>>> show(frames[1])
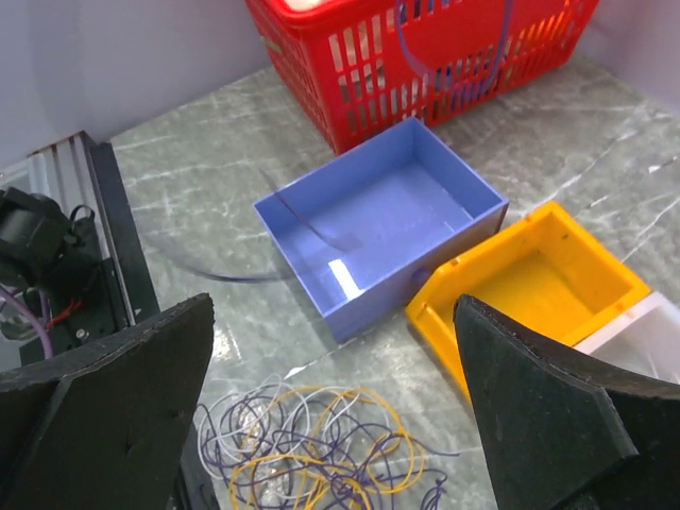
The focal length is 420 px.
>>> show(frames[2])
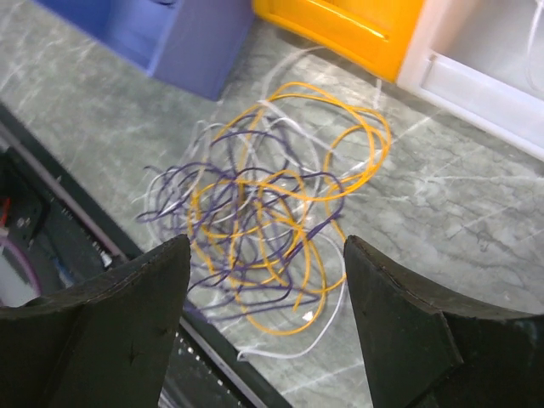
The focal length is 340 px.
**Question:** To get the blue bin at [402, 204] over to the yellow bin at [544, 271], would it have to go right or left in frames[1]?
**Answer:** right

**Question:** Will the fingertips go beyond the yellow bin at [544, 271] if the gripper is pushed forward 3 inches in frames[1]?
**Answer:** no

